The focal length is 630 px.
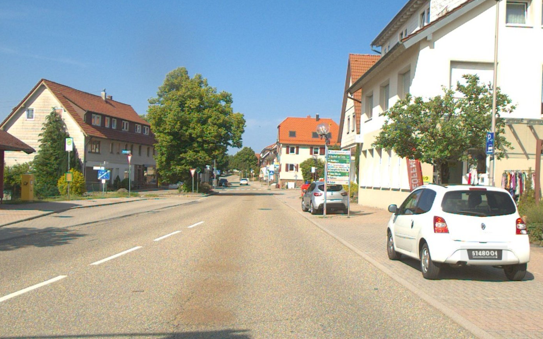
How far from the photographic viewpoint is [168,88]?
64855 mm

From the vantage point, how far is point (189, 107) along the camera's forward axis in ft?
199

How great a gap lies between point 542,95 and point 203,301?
2156 cm

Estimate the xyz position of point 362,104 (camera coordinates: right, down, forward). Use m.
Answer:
(5.42, -3.70, 37.68)

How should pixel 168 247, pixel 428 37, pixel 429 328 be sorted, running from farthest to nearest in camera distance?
pixel 428 37, pixel 168 247, pixel 429 328

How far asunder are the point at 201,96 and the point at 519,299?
55634 mm

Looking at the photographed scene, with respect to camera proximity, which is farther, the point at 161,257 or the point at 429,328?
the point at 161,257

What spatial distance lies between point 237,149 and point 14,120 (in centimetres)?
2365

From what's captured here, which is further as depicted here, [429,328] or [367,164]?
[367,164]

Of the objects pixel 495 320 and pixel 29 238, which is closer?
pixel 495 320

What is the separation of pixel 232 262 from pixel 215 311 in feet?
14.4

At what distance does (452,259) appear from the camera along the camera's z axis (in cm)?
966

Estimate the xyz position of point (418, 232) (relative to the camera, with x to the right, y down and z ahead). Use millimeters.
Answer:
(2449, 1001, 10455)

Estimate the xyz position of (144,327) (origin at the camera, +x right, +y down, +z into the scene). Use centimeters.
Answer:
(-136, 162, 675)

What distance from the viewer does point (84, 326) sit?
669 centimetres

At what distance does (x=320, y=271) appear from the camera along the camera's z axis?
11005mm

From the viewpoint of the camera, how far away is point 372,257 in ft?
41.5

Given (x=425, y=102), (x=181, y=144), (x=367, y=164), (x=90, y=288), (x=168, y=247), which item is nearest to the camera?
(x=90, y=288)

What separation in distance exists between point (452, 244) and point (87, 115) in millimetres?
61279

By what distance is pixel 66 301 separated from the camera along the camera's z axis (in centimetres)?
814

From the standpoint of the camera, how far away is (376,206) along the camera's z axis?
32.7 m

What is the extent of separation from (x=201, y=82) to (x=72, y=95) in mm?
15121

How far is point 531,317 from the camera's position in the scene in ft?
23.8
